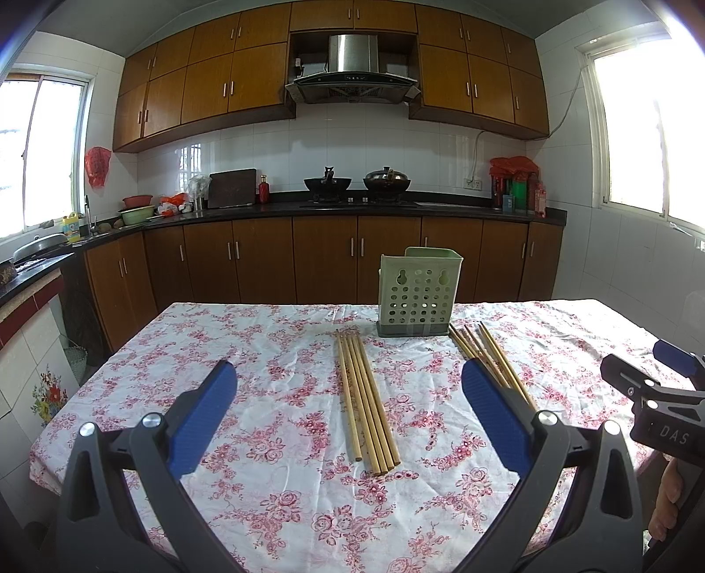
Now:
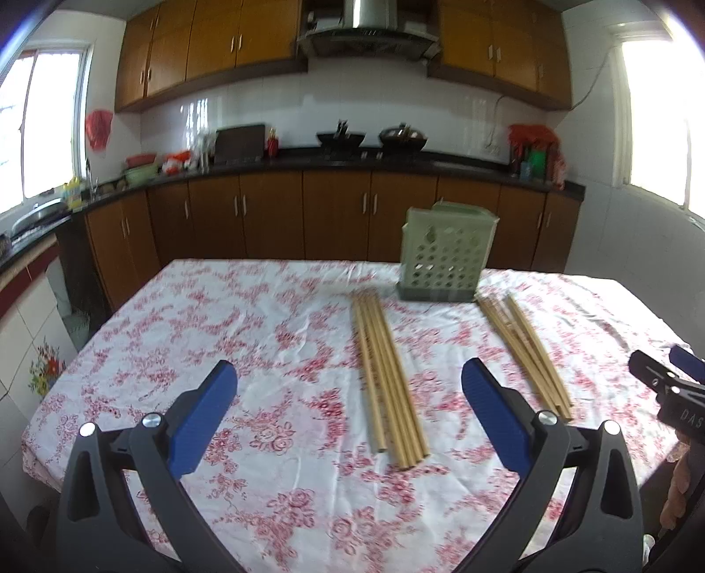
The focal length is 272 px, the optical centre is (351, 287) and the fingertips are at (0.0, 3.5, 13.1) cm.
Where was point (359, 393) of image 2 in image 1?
[340, 414]
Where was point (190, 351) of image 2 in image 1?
[193, 381]
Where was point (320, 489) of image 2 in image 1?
[306, 491]
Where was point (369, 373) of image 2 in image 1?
[349, 398]
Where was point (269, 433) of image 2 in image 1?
[262, 446]
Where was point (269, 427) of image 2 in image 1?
[263, 442]
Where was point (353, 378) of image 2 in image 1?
[335, 403]
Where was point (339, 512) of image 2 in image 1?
[321, 510]
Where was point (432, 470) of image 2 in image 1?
[403, 475]
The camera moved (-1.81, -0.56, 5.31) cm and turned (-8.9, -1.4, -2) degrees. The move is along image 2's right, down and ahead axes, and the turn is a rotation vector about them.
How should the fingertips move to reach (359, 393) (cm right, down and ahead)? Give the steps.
In image 1: (340, 414)
Lens distortion: too large to triangulate
Depth by eye ≈ 26.0 cm
Right of the camera ≈ 0.8 cm
Down from the camera ≈ 10.7 cm
From the fingertips = (right, down, depth) - fingertips = (0.8, 10.7, 26.0) - (0.0, 3.5, 13.1) = (0.8, 7.2, 12.9) cm
Between the fingers? no
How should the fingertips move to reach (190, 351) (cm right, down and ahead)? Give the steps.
In image 1: (193, 381)
Lens distortion: too large to triangulate
Depth by eye ≈ 29.3 cm
Right of the camera ≈ -20.4 cm
Down from the camera ≈ 8.0 cm
From the fingertips = (right, down, depth) - fingertips = (-20.4, 8.0, 29.3) - (0.0, 3.5, 13.1) = (-20.4, 4.5, 16.2) cm
Between the fingers? no
